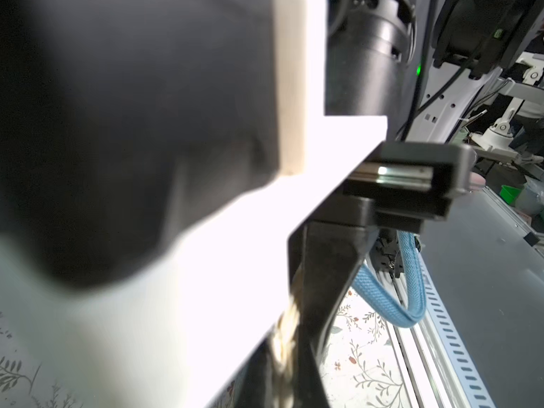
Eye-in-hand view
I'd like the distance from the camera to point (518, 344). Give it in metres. 0.401 m
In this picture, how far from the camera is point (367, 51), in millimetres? 83 mm
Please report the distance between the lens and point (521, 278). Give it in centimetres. 52.3 cm
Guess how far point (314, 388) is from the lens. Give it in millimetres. 64 mm
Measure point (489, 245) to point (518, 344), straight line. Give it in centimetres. 26.6 cm
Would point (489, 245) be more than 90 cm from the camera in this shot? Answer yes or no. no
